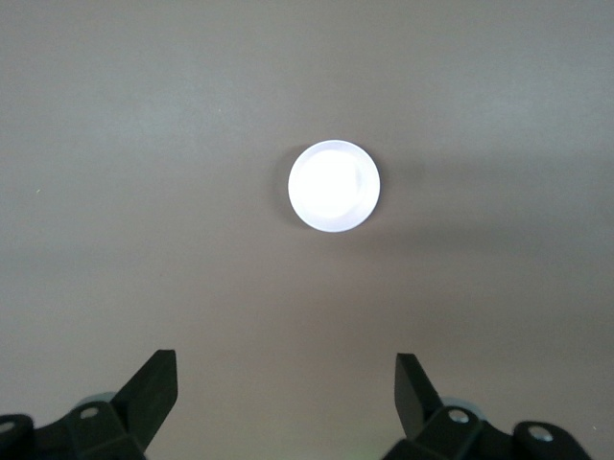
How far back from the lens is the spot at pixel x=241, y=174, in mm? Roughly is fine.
About 523 millimetres.
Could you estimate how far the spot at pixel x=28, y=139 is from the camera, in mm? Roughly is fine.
It's roughly 508 millimetres from the lens.
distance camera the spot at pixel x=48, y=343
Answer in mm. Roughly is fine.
About 579 millimetres from the camera.
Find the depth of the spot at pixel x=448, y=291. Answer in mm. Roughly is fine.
564 millimetres or so.
